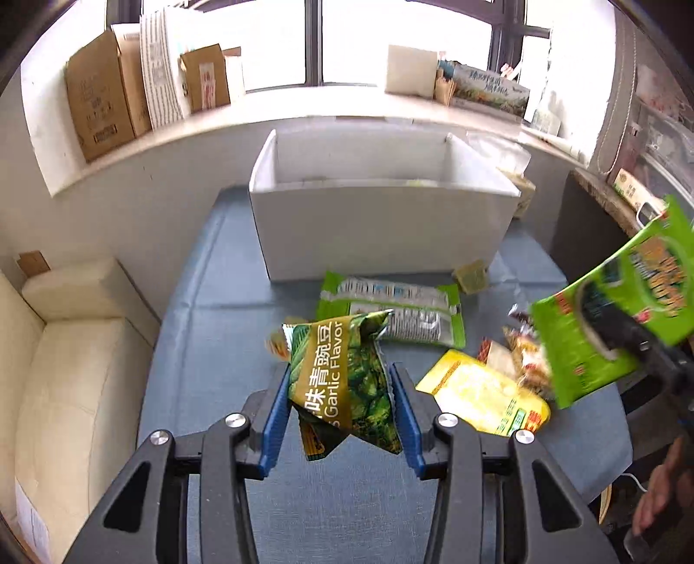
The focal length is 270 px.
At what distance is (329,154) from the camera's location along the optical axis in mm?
374

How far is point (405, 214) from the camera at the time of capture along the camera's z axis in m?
0.245

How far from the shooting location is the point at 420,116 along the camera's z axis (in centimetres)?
41.3

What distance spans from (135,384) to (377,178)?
0.826m

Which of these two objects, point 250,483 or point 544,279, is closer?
point 250,483

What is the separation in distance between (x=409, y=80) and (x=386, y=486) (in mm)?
926

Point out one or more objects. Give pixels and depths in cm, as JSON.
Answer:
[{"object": "white box", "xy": [382, 234], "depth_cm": 26.2}, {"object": "pea bag", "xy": [342, 382], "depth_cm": 9.4}, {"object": "blue worktop", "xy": [208, 347], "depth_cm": 24.6}, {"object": "green packet", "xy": [416, 308], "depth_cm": 26.3}, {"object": "yellow bag", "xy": [482, 395], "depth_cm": 18.9}]

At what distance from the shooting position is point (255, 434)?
0.234 ft

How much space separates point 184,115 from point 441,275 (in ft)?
2.523

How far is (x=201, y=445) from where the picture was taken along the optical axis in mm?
67

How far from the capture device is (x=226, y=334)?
257mm

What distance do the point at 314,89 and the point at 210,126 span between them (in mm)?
487

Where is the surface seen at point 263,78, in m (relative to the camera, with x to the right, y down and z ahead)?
(-0.288, -0.807, 0.683)

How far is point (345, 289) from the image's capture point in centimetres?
27.8

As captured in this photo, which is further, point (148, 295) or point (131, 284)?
point (148, 295)

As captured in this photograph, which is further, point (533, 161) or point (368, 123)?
point (533, 161)

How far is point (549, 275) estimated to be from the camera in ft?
1.056

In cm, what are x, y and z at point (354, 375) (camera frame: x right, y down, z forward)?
(0.4, 2.7, 9.5)
